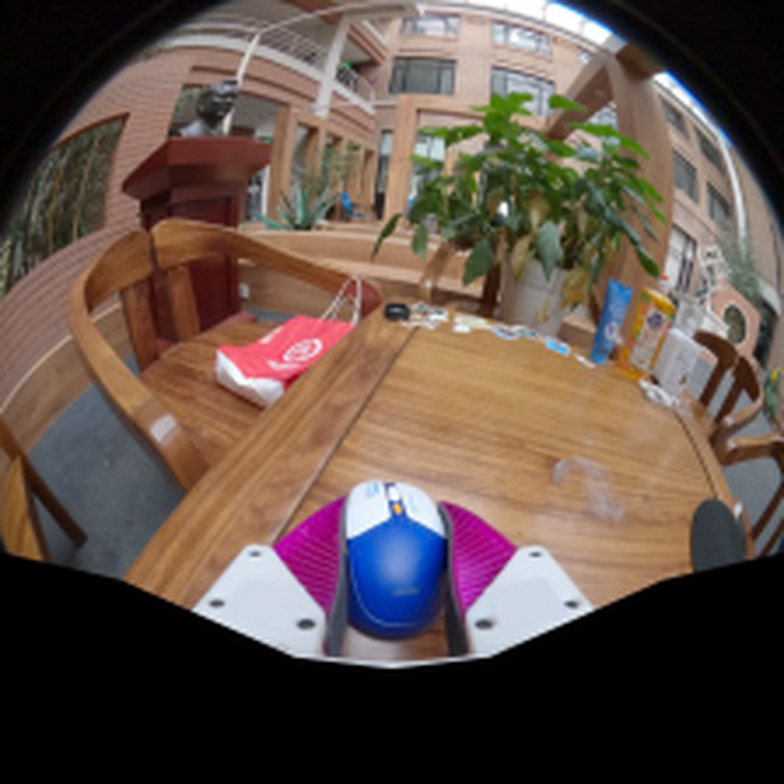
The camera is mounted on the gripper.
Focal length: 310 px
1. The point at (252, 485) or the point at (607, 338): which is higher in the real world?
the point at (607, 338)
